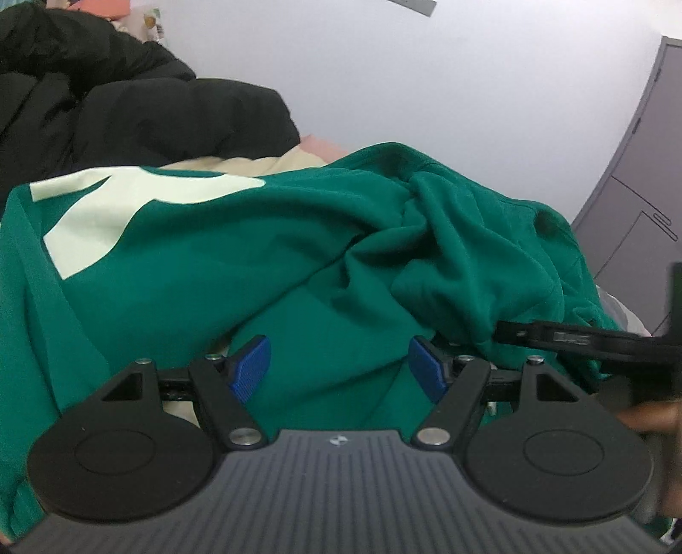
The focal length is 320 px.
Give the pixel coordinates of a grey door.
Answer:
(640,192)

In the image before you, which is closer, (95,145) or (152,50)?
(95,145)

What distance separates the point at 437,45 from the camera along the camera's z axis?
1178 mm

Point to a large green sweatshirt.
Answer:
[299, 239]

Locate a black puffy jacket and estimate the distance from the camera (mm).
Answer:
(107,107), 258 mm

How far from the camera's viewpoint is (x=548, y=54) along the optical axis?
105.1 centimetres

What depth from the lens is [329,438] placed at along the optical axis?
2.36 inches

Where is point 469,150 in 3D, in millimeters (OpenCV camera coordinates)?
(647, -605, 1440)

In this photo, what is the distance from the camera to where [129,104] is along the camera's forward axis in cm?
27.7

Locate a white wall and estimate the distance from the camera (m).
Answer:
[426,85], 1.304 m

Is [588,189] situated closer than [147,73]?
No

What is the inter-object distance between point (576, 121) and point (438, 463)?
1868 millimetres

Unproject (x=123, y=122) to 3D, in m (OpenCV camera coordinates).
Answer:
(-0.248, -0.168, 0.274)

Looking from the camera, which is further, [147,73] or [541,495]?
[147,73]

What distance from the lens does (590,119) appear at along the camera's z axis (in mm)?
1167

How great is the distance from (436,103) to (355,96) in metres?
0.396

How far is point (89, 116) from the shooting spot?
0.244 metres

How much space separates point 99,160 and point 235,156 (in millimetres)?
192

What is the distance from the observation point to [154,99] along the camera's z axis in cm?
29.8

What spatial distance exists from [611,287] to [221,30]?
2377 millimetres

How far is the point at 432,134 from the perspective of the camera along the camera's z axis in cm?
143.3
